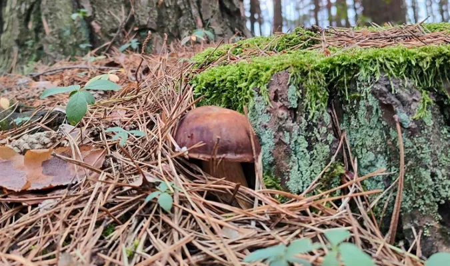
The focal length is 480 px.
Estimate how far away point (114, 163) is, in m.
0.399
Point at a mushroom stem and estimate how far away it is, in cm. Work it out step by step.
Pixel: (229, 176)
Endpoints: (211, 160), (252, 207)
Size in pixels = √((252 − 211)² + (207 − 160)²) = 62 px
Physical size ≈ 5.0 cm
Distance from the camera = focal length × physical size / size in pixels = 480 × 5.0 / 62 = 38.7 cm
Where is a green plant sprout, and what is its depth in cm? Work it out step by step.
Pixel: (81, 97)
Endpoints: (41, 98), (116, 83)
Size in pixels = √((116 − 41)² + (98 − 83)²) = 76 px
Physical size ≈ 6.4 cm
Distance from the camera = focal length × physical size / size in pixels = 480 × 6.4 / 76 = 40.4 cm
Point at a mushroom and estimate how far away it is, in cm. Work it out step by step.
Pixel: (220, 142)
Endpoints: (191, 111), (251, 206)
Size in pixels = √((251 − 191)² + (206 − 111)²) = 112 px
Physical size ≈ 8.6 cm
Distance from the camera = focal length × physical size / size in pixels = 480 × 8.6 / 112 = 36.9 cm
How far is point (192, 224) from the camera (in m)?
0.346
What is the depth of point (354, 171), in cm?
38.6
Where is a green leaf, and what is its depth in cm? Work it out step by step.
Pixel: (265, 253)
Endpoints: (243, 261), (285, 248)
Size in pixels = √((285 − 243)² + (261 − 248)²) = 44 px
Physical size ≈ 2.6 cm
Distance from the camera = focal length × physical size / size in pixels = 480 × 2.6 / 44 = 28.4 cm
